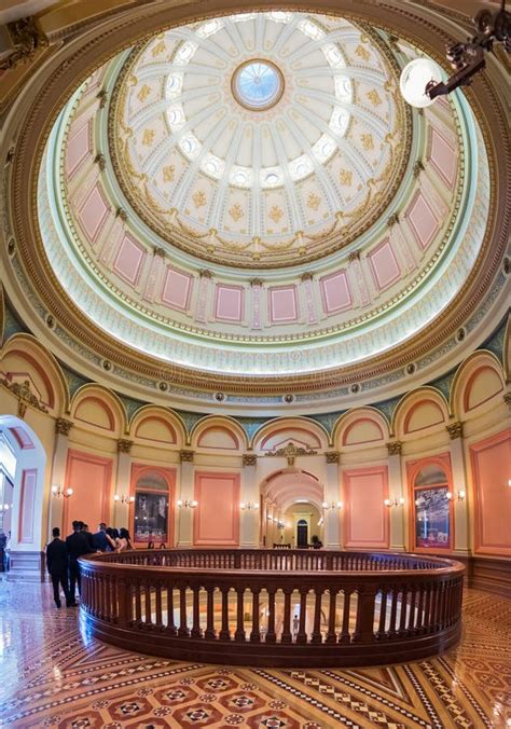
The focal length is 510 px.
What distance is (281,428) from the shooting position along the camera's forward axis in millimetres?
21797

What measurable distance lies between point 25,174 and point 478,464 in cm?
1412

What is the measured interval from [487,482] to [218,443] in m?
10.7

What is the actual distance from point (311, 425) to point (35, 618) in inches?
559

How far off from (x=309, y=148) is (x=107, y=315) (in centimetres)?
1141

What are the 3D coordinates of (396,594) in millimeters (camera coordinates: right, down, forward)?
(1826, 2987, 6645)

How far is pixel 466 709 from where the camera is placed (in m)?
4.80

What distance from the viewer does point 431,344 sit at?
1733 centimetres

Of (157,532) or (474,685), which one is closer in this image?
(474,685)

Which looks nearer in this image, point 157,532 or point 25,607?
point 25,607

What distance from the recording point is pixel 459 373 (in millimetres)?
15867

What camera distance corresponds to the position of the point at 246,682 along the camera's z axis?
18.0ft

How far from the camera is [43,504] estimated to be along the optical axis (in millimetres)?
14953

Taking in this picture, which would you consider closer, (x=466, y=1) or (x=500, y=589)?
(x=466, y=1)

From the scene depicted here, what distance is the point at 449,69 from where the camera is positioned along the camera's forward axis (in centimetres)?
877

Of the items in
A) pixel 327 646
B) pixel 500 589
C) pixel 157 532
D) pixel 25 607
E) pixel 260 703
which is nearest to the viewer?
pixel 260 703

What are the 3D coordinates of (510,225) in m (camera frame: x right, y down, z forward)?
(6.01, -3.27, 12.08)

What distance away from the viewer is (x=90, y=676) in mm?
5582

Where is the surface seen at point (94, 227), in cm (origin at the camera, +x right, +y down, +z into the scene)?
(-597, -509, 1895)

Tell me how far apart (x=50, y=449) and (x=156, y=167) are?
489 inches

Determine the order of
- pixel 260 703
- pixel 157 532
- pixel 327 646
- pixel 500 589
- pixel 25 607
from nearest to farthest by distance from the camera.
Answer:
1. pixel 260 703
2. pixel 327 646
3. pixel 25 607
4. pixel 500 589
5. pixel 157 532

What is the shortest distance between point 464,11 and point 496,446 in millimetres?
11021

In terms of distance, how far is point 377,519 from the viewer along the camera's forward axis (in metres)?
19.2
